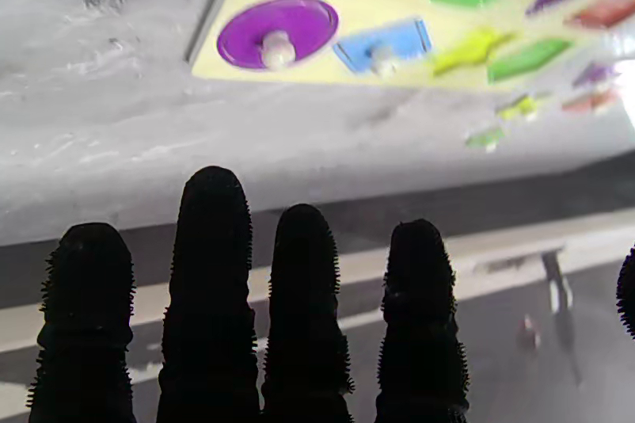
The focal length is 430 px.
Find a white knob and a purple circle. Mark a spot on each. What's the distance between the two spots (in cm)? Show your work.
White knob: at (279, 57), depth ≈ 17.3 cm
Purple circle: at (299, 15), depth ≈ 16.7 cm
Difference across the image ≈ 1.6 cm
Depth difference = 17.3 - 16.7 = 0.6 cm
Distance = sqrt(difference across the image^2 + depth difference^2) = sqrt(1.6^2 + 0.6^2) = 1.7 cm
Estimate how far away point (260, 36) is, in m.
0.173
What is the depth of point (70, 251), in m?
0.101
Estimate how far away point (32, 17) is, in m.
0.140
